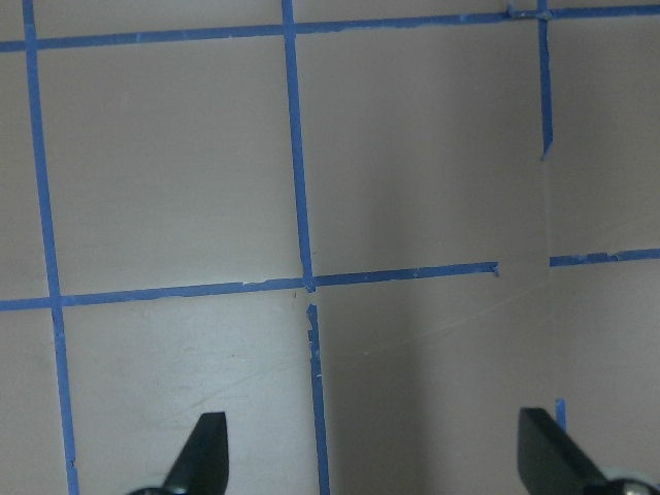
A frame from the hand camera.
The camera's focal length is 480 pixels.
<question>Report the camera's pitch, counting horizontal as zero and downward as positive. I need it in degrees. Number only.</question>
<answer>87</answer>
